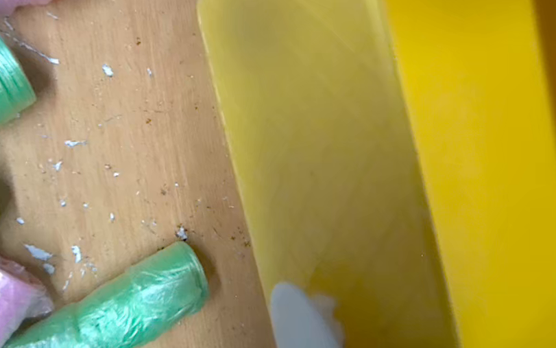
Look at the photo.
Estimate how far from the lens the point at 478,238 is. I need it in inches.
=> 7.4 in
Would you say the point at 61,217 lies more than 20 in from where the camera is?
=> no
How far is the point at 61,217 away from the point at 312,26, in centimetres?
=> 21.5 cm
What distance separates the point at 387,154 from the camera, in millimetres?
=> 81 mm
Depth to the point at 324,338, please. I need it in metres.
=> 0.105 m
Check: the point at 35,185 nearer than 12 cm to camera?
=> no
